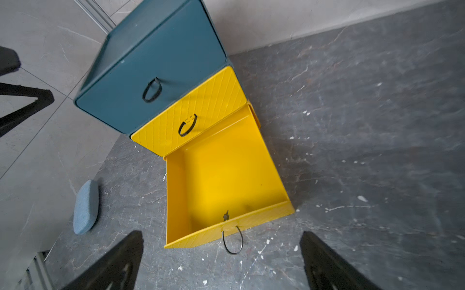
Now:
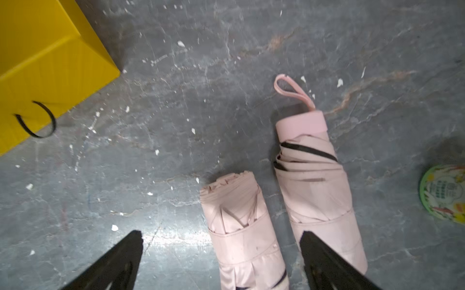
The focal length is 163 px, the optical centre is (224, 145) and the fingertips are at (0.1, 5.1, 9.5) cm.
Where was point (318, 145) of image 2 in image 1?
out of view
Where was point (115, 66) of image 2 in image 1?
[292, 207]
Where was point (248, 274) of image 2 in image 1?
out of view
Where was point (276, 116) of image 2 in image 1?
out of view
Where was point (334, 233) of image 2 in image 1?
out of view
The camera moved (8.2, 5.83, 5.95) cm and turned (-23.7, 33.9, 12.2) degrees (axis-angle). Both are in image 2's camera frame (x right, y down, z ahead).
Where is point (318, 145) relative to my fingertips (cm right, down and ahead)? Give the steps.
Match in image 1: out of view, so can't triangulate
Depth by eye ≈ 17.5 cm
Right of the camera = (x - centre x) · depth / focal length = (318 - 224) · 17.5 / 163 = 10.1 cm
Down from the camera = (y - centre y) · depth / focal length = (145 - 145) · 17.5 / 163 = 0.0 cm
Offset = (right, down, depth) - fingertips = (10.1, 0.0, 17.5) - (0.1, 5.1, 9.5) = (10.0, -5.1, 8.0) cm
If I closed now, would that point be between the fingertips? no
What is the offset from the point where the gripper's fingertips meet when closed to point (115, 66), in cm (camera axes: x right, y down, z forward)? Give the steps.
Match in image 1: (292, 207)
Lens distortion: small
Without the rotation = (292, 207) rotated by (23.7, -33.9, -12.2) degrees = (193, 130)
Shift in x = 193 - 115 = 78 px
Pixels from centre = 193 - 224 = -31 px
Depth = (focal length · move right - pixels from centre · move ahead) / shift = (163 · 8.2 - (-31) · 5.95) / 78 = (1336.6 - (-184.45)) / 78 = 1521.05 / 78 = 19.5 cm
Right of the camera ≈ -13.0 cm
Down from the camera ≈ -8.8 cm
Offset = (right, down, depth) - fingertips = (-13.0, -8.8, 19.5) - (0.1, 5.1, 9.5) = (-13.1, -13.9, 10.0) cm
If I closed now, would that point be between the fingertips? no
